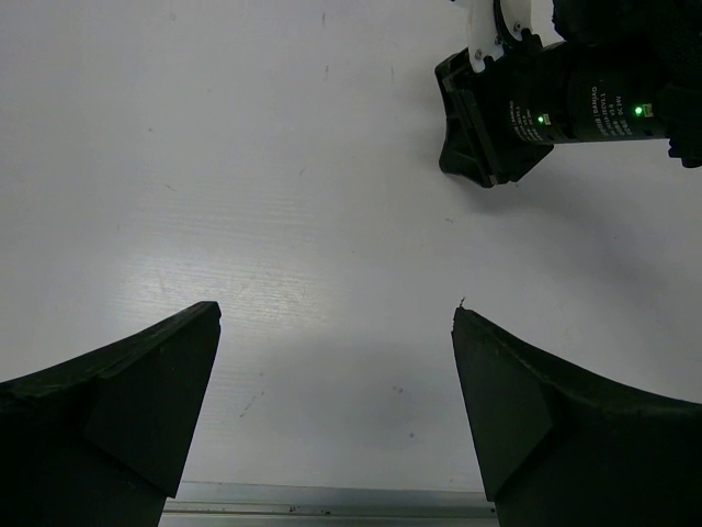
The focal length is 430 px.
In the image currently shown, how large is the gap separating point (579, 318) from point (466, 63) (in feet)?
0.84

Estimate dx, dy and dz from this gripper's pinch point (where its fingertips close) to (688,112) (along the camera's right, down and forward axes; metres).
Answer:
(0.155, -0.085, 0.039)

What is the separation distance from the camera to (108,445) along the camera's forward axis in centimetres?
8.4

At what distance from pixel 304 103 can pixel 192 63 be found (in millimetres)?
110

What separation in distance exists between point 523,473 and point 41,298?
1.302 feet

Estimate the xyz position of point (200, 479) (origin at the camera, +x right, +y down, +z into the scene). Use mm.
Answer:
(-123, 172, 348)

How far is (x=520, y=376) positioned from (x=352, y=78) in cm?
38.3

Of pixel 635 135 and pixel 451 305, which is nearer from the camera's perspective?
pixel 635 135

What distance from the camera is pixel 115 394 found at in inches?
3.39

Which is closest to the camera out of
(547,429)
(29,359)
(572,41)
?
(547,429)

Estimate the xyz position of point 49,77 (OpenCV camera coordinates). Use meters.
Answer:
(-0.270, -0.170, 0.382)

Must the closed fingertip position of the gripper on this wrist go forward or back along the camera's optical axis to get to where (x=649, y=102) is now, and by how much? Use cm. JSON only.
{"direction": "forward", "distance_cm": 5.9}

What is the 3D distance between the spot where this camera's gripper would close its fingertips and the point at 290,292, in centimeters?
23.2

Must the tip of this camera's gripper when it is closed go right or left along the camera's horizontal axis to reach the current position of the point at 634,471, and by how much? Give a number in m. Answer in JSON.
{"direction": "right", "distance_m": 0.043}

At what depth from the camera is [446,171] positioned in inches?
15.61

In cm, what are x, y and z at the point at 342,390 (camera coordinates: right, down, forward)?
(-0.7, 10.5, 36.9)

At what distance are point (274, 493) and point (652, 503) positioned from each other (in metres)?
0.35

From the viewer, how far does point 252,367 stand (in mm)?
364

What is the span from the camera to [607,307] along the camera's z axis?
15.92 inches

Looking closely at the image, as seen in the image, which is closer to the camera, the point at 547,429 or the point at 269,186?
the point at 547,429

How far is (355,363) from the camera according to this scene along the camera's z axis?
37.3cm

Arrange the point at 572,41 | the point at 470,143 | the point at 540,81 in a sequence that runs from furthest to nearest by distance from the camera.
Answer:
the point at 470,143 → the point at 540,81 → the point at 572,41

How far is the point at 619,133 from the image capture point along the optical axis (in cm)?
23.5

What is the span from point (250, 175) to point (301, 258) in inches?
3.48

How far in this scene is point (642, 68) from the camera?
0.686 feet

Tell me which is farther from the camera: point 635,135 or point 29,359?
point 29,359

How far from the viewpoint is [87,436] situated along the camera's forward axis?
0.253 feet
